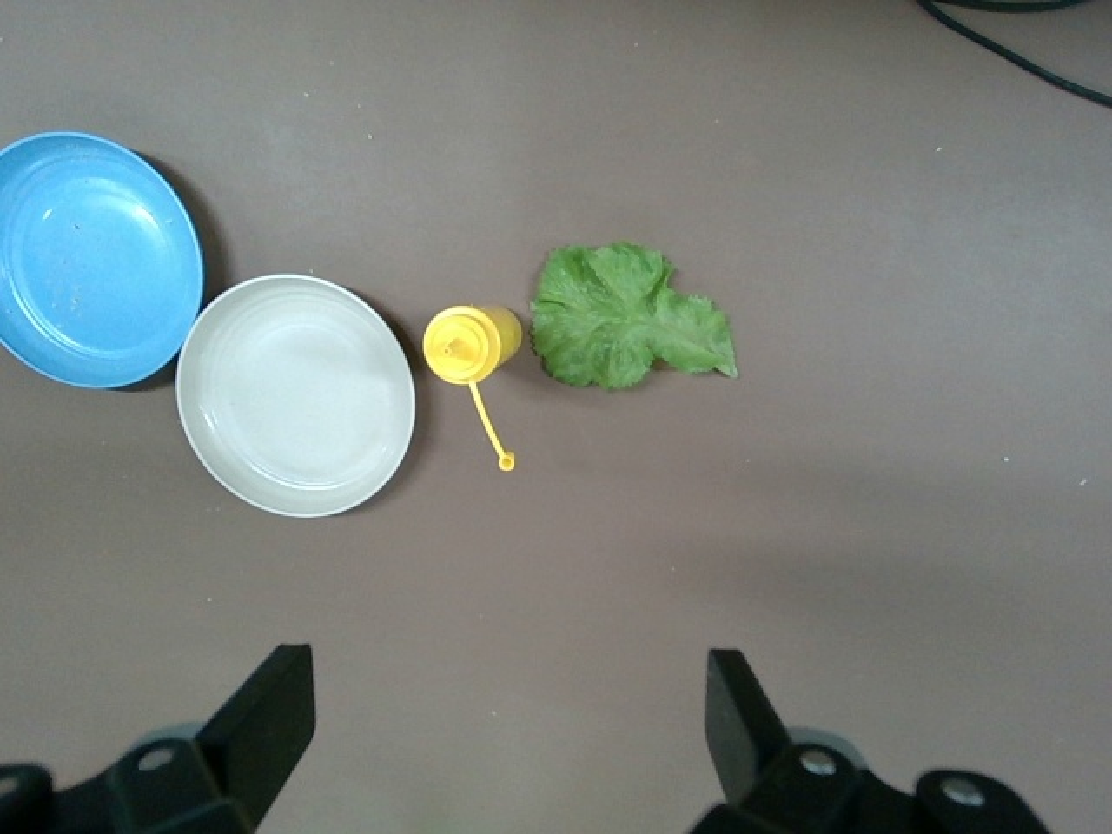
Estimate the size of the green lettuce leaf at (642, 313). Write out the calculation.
Physical size ≈ 14.4 cm
Edge pixels: (532, 322), (718, 308)
Apparent size = sqrt((718 - 532)^2 + (322 - 308)^2) = 187 px
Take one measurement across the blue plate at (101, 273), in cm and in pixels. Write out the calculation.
Physical size ≈ 19.6 cm
Edge pixels: (101, 138), (101, 386)
Apparent size = 386 - 138 = 248 px
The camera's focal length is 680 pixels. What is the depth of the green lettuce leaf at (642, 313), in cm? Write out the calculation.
Distance from the camera = focal length * physical size / apparent size = 680 * 14.4 / 187 = 52.4 cm
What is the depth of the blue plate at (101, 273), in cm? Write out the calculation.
Distance from the camera = focal length * physical size / apparent size = 680 * 19.6 / 248 = 53.7 cm
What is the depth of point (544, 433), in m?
0.554
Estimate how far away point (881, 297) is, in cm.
51.4
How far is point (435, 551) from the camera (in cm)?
58.2
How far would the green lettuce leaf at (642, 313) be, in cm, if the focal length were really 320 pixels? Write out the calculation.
Distance from the camera = focal length * physical size / apparent size = 320 * 14.4 / 187 = 24.6 cm
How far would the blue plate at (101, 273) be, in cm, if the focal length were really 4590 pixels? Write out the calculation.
Distance from the camera = focal length * physical size / apparent size = 4590 * 19.6 / 248 = 362.8 cm
